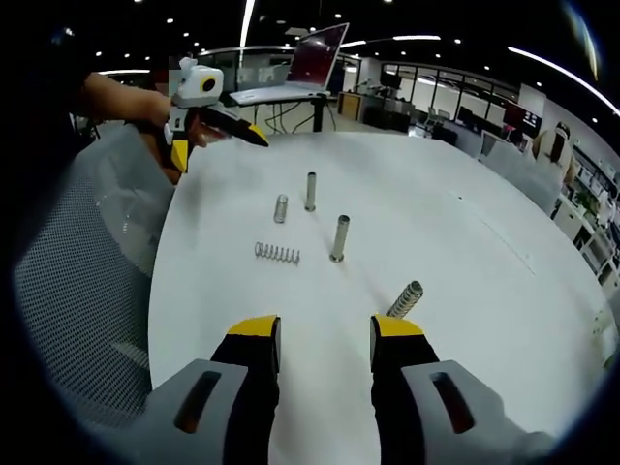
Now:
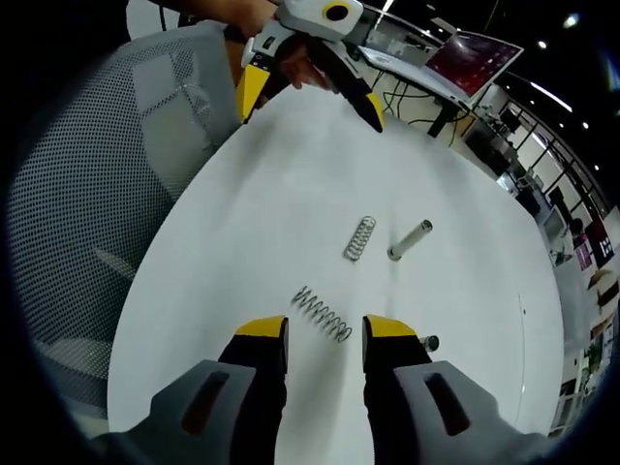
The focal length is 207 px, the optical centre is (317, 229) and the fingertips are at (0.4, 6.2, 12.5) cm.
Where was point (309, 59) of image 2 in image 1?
[203, 123]
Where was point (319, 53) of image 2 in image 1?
[208, 116]
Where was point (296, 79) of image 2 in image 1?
[200, 141]
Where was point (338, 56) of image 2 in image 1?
[220, 112]
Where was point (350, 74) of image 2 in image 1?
[232, 120]
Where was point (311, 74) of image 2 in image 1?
[208, 132]
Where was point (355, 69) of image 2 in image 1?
[234, 115]
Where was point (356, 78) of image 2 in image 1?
[237, 121]
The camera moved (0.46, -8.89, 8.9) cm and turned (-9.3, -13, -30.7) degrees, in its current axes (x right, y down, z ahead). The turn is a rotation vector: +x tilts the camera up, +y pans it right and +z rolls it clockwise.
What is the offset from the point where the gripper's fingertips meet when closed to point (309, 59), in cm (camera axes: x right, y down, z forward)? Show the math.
Match in image 1: (203, 123)
Lens distortion: too large to triangulate
Depth by eye ≈ 18.1 cm
Right of the camera ≈ -0.9 cm
Down from the camera ≈ -20.0 cm
Offset = (right, down, depth) - fingertips = (-0.9, -20.0, 18.1) - (0.4, 6.2, 12.5) = (-1.3, -26.2, 5.6) cm
Is that point where the fingertips would close? no
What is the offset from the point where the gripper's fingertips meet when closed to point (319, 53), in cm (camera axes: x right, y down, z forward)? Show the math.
Match in image 1: (208, 116)
Lens distortion: too large to triangulate
Depth by eye ≈ 16.9 cm
Right of the camera ≈ 0.2 cm
Down from the camera ≈ -19.8 cm
Offset = (right, down, depth) - fingertips = (0.2, -19.8, 16.9) - (0.4, 6.2, 12.5) = (-0.2, -26.0, 4.4) cm
Is that point where the fingertips would close? no
